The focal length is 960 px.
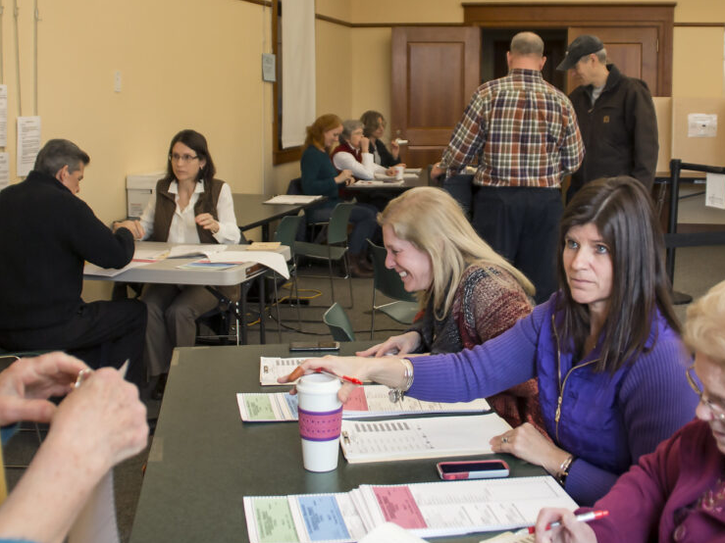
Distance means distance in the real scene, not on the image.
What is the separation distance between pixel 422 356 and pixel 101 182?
394cm

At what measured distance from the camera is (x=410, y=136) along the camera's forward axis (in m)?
10.5

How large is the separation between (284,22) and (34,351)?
204 inches

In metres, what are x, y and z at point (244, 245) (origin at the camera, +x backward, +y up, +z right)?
(-4.93, 0.13, -0.59)

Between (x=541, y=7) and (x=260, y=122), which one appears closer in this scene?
(x=260, y=122)

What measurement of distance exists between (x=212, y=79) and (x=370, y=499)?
5976 mm

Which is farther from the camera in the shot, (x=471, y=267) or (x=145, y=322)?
(x=145, y=322)

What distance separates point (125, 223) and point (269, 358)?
2.60 metres

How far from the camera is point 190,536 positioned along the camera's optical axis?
4.97 ft

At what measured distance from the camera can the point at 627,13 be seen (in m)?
10.3

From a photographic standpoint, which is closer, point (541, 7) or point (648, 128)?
point (648, 128)

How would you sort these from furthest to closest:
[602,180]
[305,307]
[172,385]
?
[305,307], [172,385], [602,180]

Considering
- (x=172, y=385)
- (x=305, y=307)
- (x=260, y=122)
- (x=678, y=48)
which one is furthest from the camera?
(x=678, y=48)

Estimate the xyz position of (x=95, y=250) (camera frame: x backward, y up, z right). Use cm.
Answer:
(-401, 9, -109)

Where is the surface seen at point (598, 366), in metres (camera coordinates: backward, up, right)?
(-1.86, -0.19, 0.46)

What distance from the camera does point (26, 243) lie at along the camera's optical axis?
393 centimetres

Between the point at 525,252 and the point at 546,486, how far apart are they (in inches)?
136

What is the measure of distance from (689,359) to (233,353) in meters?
1.35

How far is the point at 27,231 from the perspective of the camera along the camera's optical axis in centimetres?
392

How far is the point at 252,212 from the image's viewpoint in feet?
20.8

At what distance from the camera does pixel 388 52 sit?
10.8 meters

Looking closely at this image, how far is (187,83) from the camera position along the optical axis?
22.4 ft

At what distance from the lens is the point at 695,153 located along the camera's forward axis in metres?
9.54
